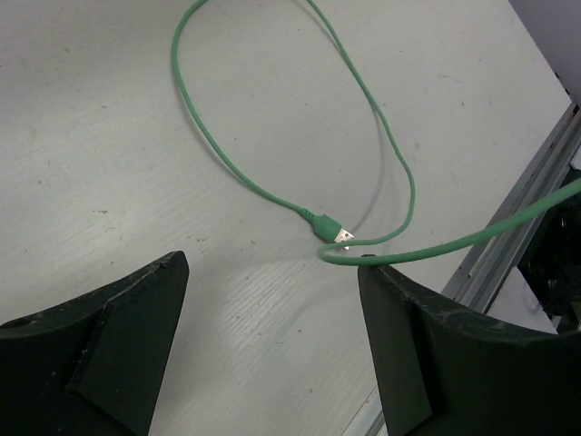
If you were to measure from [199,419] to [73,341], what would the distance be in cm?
14.8

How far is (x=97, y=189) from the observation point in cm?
19.9

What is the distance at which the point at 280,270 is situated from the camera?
0.238 metres

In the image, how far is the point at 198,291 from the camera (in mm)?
211

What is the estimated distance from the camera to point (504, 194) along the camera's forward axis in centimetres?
37.4

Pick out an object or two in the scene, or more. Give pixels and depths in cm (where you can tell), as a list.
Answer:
- cable (264, 191)
- plug (335, 230): 25.9 cm

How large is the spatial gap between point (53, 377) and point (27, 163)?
0.531 feet

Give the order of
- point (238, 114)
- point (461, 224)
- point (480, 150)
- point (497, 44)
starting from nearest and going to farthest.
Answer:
point (238, 114)
point (461, 224)
point (480, 150)
point (497, 44)

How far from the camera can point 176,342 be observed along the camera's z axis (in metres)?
0.199

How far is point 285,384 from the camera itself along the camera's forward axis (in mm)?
221

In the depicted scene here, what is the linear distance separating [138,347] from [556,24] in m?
0.684

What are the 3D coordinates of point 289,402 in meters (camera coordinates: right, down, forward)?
(0.003, 0.112, 0.220)

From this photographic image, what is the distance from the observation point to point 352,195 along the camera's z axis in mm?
280

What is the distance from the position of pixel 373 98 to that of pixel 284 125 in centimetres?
10.2

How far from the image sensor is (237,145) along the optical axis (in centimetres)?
24.5

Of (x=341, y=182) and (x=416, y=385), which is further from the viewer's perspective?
(x=341, y=182)

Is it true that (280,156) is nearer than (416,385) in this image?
No

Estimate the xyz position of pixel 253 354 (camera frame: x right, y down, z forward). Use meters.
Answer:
(-0.018, 0.081, 0.217)
